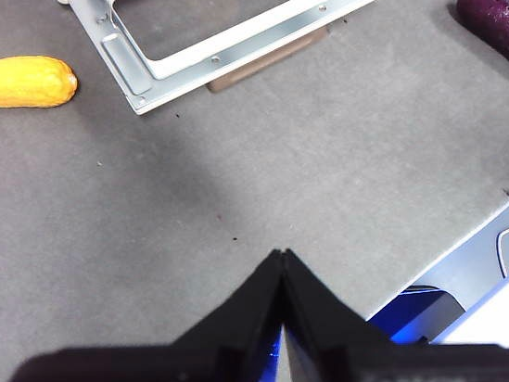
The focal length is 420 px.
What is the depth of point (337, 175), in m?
0.404
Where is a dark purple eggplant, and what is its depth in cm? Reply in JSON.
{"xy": [488, 13], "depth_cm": 45.1}
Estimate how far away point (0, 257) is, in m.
0.354
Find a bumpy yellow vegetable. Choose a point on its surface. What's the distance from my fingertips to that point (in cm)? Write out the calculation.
Where the fingertips would meet: at (284, 279), depth ≈ 12.3 cm
Bumpy yellow vegetable: at (19, 81), depth ≈ 36.8 cm
Forward = object depth - fingertip depth = 36.8 - 12.3 = 24.5 cm
Right of the fingertips ≈ -22.9 cm
Down from the fingertips ≈ -11.5 cm
Total distance = sqrt(forward^2 + right^2 + down^2) = sqrt(24.5^2 + (-22.9)^2 + (-11.5)^2) = 35.5 cm
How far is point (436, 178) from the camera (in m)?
0.413
